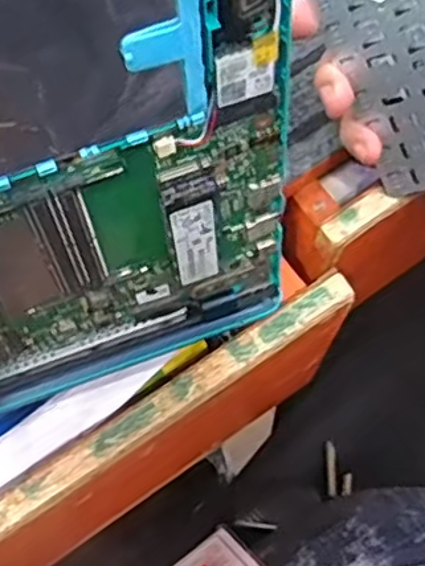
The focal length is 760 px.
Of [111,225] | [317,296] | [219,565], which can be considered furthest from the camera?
[219,565]

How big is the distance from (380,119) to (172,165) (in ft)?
0.491

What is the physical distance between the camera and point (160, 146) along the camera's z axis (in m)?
0.260

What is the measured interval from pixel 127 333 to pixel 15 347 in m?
0.054

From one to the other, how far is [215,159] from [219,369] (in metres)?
0.132

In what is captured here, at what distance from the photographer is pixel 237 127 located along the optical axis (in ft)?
0.887

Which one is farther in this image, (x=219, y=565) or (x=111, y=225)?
(x=219, y=565)

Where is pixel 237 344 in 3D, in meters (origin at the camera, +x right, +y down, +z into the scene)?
(0.012, 0.030, 0.381)

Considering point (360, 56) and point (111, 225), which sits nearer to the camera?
point (111, 225)

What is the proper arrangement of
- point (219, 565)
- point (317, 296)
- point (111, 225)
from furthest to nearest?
point (219, 565) > point (317, 296) > point (111, 225)

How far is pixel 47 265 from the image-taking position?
0.954 feet

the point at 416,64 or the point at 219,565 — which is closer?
the point at 416,64

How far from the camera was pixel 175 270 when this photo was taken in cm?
33.4

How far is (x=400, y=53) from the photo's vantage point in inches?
13.97

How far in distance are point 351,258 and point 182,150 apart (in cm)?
34.4

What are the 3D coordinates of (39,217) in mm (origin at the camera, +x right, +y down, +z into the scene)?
(-61, -23, 265)

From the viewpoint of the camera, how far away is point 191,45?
0.221m

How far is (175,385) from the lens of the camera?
37.3cm

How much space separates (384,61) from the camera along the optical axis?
359mm

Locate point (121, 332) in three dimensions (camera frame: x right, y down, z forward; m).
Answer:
(-0.044, 0.023, 0.361)

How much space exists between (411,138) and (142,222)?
159 mm

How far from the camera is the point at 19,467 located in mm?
426

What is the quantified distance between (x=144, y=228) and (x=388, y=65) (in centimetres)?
14.9
